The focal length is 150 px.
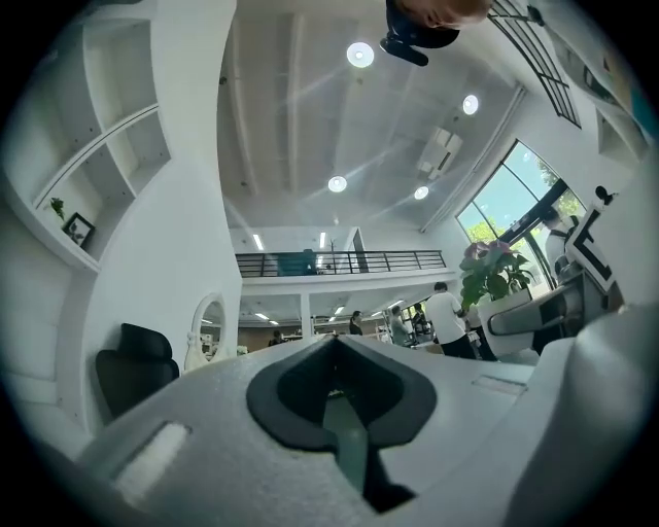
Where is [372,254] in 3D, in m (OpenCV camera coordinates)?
(1.270, -0.150, 4.800)

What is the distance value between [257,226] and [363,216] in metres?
3.826

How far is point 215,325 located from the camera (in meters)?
1.342

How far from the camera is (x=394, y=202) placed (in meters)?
4.969

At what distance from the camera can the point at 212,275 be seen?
1299mm

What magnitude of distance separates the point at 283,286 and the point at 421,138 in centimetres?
553.6

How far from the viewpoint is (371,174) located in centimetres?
423.1

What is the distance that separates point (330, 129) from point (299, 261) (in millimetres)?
3701

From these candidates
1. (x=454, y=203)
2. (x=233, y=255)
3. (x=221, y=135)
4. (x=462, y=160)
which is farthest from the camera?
(x=454, y=203)

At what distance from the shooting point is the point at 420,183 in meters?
4.407

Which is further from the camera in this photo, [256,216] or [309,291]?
[256,216]

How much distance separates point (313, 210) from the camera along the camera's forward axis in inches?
201.04

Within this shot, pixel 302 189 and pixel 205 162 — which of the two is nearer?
pixel 205 162

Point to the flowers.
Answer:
(494, 271)

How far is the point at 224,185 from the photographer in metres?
4.031

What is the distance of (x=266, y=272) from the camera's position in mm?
4119

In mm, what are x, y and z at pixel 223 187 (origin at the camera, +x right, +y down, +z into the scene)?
(-3395, -2261, 4070)

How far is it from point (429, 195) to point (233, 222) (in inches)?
275.54
